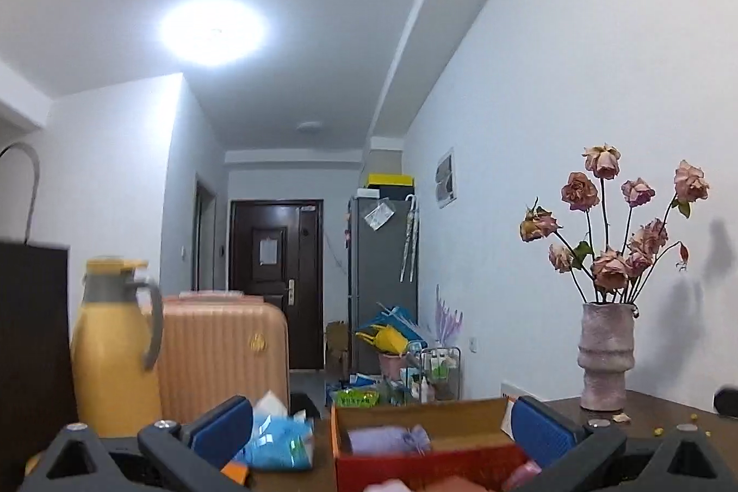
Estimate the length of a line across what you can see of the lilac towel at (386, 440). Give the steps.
Real size ≈ 12.5 cm
Edges: (350, 443), (429, 437)
Size in pixels = √((429 − 350)² + (443 − 437)²) = 79 px
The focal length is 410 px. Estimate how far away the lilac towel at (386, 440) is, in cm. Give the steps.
Distance from the camera = focal length × real size / size in pixels = 410 × 12.5 / 79 = 64.9 cm
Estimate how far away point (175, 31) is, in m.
1.991
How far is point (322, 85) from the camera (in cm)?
304.5
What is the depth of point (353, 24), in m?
2.195
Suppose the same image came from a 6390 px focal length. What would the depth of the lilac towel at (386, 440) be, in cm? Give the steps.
Distance from the camera = focal length × real size / size in pixels = 6390 × 12.5 / 79 = 1011.1 cm
